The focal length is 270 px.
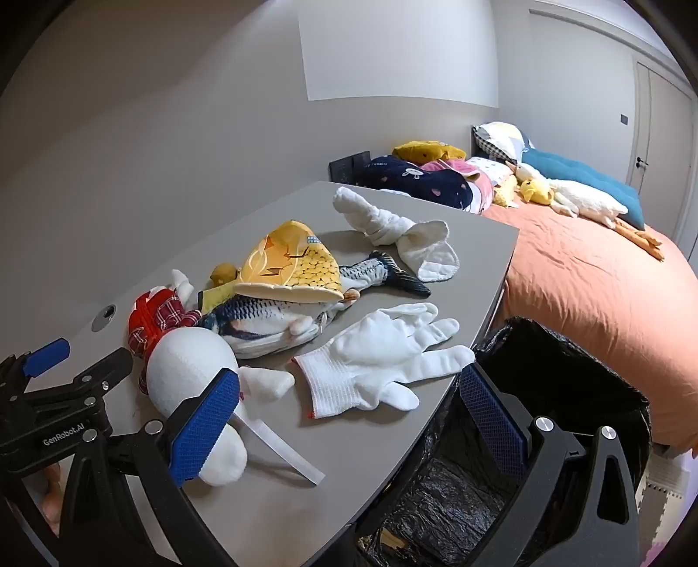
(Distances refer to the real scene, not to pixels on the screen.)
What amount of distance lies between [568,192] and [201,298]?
171.1 centimetres

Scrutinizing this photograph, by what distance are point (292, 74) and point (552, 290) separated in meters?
0.946

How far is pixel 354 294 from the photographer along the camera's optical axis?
0.267 meters

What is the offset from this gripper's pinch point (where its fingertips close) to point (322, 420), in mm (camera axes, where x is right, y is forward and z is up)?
(-24, 65, -64)

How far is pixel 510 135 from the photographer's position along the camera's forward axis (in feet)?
4.579

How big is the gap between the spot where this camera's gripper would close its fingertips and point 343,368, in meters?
0.082

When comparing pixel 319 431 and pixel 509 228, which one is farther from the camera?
pixel 509 228

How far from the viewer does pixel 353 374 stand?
0.204 metres

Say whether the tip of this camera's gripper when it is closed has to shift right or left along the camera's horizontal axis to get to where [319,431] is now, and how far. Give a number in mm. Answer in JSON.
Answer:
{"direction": "left", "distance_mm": 25}

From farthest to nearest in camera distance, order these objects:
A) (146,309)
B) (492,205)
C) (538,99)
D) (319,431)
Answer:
(538,99)
(492,205)
(146,309)
(319,431)

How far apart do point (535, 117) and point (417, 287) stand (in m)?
2.863

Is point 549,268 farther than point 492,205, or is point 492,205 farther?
point 492,205

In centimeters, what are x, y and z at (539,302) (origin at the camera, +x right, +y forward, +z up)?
(59.2, 68.8, -2.8)

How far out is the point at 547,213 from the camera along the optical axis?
3.437 ft

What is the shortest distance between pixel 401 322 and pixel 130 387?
302mm

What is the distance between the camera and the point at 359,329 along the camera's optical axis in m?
0.227

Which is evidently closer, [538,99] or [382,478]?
[382,478]

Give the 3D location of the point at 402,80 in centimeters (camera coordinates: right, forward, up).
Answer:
(18.5, 72.1, 75.9)

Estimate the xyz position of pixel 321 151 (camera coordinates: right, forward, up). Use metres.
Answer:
(-0.074, 0.614, 0.363)

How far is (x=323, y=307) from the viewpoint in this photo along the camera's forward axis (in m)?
0.254

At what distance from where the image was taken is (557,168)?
1227 mm

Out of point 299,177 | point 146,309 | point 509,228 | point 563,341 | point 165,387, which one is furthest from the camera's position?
point 299,177

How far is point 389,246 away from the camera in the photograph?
375 millimetres

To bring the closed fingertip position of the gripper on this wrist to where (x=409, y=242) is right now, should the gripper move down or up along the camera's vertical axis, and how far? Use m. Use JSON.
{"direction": "up", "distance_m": 0.101}

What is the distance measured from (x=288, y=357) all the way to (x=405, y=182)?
52.7cm

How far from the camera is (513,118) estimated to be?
189.8 cm
